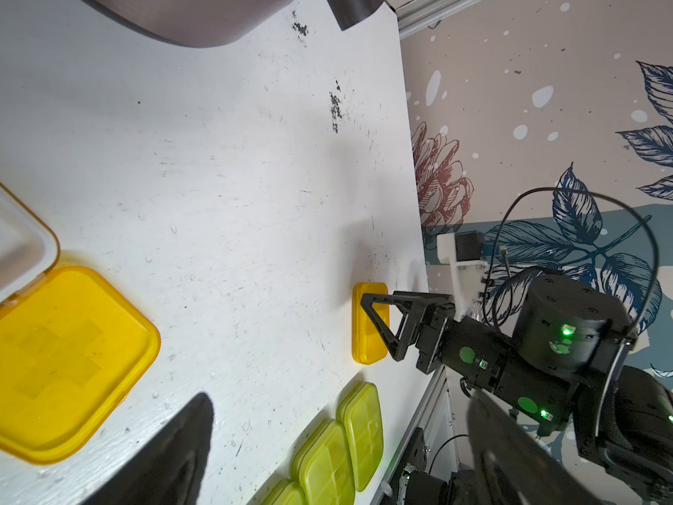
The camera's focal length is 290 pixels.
L/R offset to the open yellow pillbox at x=39, y=362 from the tips? Report lengths in meters.
0.145 to the left

What's the forward offset of the open yellow pillbox at x=39, y=362 from the fingertips along the tool axis? Report lengths in meters.
0.039

